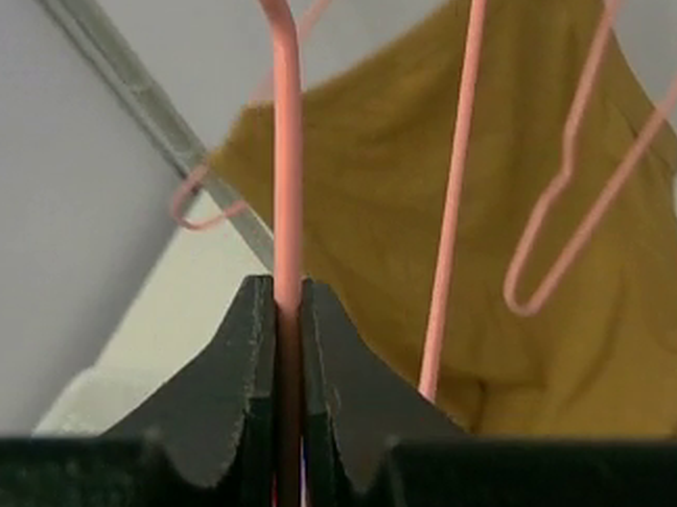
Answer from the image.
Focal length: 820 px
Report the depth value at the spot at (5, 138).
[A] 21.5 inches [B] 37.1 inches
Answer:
B
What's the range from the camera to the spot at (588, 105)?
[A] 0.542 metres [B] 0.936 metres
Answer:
A
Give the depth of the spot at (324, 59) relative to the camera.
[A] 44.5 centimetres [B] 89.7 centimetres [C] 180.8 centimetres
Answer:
B
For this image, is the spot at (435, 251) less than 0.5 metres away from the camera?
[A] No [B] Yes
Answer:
A
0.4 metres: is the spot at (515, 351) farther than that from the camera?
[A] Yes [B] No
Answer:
A
